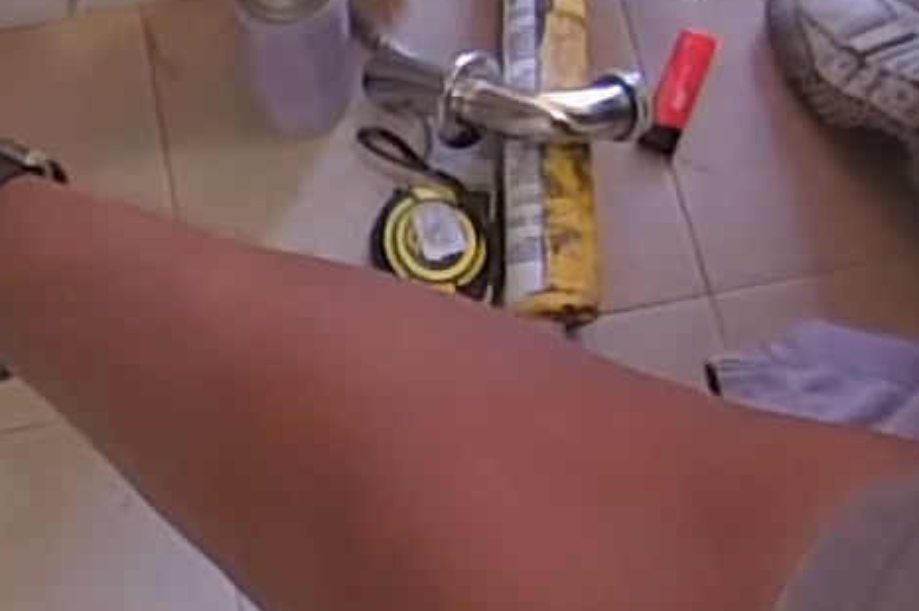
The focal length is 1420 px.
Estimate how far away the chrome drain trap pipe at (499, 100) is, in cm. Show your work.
Edge pixels: (363, 82), (646, 115)
Actual span ≈ 16.6 cm
Span in the image = √((646 - 363)² + (115 - 82)²) = 285 px
Distance = focal length × actual span / span in the image = 1420 × 16.6 / 285 = 82.7 cm
